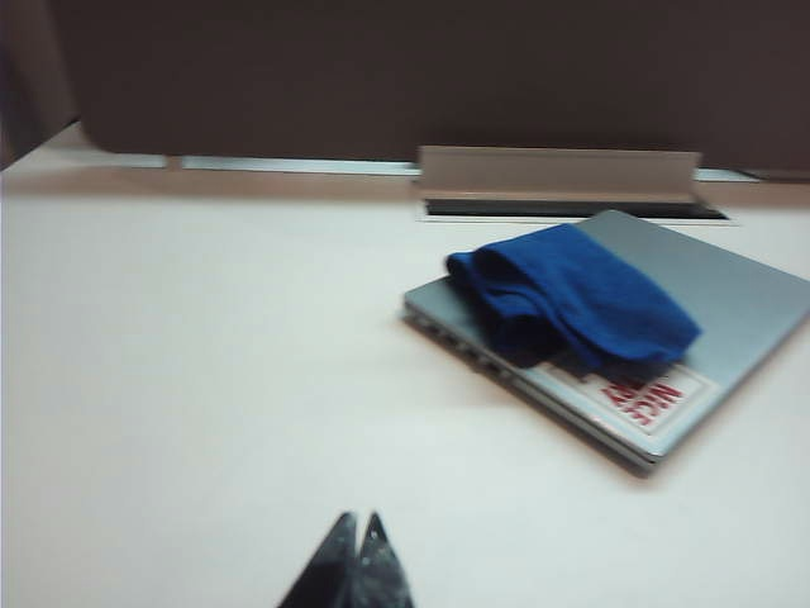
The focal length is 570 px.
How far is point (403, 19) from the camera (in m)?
0.65
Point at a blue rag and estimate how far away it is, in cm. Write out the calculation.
Position in the image: (570, 295)
Edges: (480, 248), (658, 375)
Apparent size = √((658 − 480)² + (375 − 248)²) = 219 px
Physical size ≈ 15.2 cm
Depth = focal length × physical size / apparent size = 570 × 15.2 / 219 = 39.6 cm
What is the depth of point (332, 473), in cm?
33.2
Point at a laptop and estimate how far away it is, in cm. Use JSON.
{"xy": [747, 305], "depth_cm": 48.5}
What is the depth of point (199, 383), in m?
0.39
